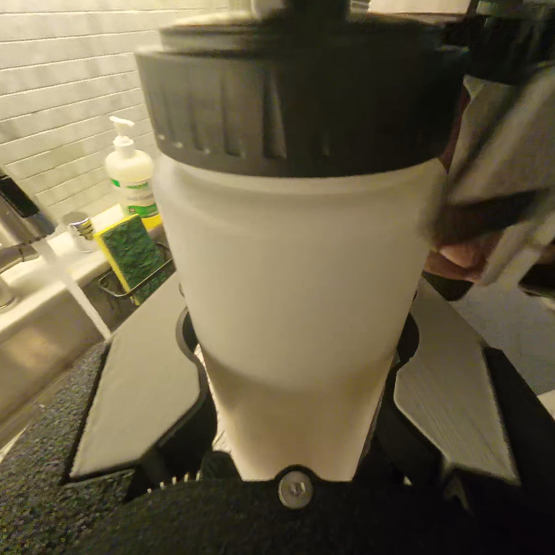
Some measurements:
(1) how far away is the spot at (240, 343) from the camera in this shot
In centimetres, please.
Solution: 7.5cm
(2) How far does the camera sit from the spot at (39, 325)? In centimetres, please.
Solution: 50.9cm
(3) How much more distant from the viewpoint is the spot at (79, 203) than the spot at (186, 445)? In centimetres, please.
Solution: 56.4cm
